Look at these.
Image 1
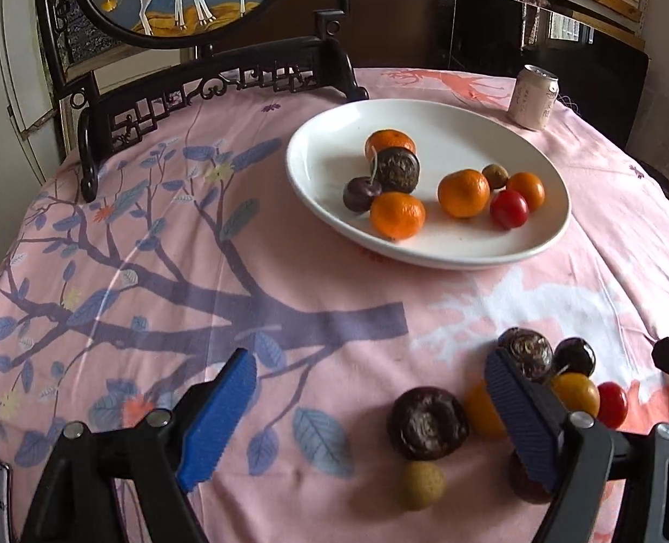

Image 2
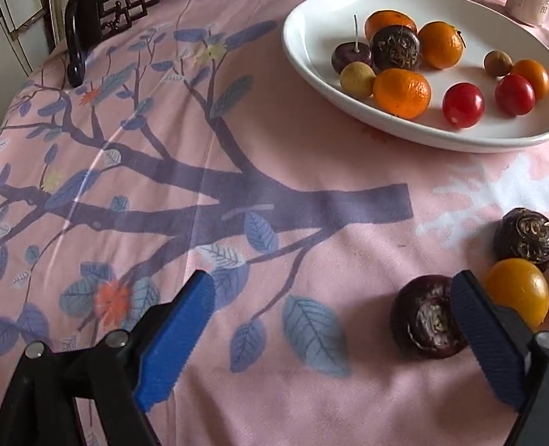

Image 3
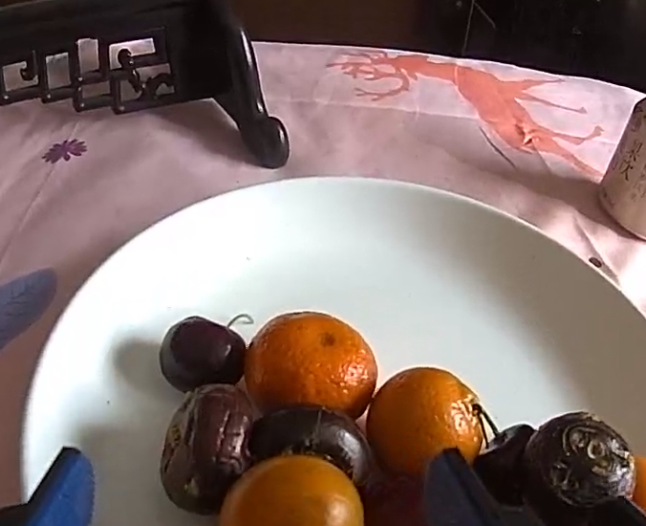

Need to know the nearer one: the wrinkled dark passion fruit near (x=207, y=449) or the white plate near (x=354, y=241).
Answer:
The wrinkled dark passion fruit
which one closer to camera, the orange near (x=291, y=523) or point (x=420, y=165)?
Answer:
The orange near (x=291, y=523)
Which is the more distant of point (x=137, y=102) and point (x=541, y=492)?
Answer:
Point (x=137, y=102)
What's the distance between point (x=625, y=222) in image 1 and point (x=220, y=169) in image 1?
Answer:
About 0.438 m
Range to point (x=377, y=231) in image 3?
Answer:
About 0.274 m
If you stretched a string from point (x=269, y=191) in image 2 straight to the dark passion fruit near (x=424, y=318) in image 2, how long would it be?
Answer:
About 0.109 m
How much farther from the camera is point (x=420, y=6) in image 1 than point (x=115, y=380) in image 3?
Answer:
0.616 m
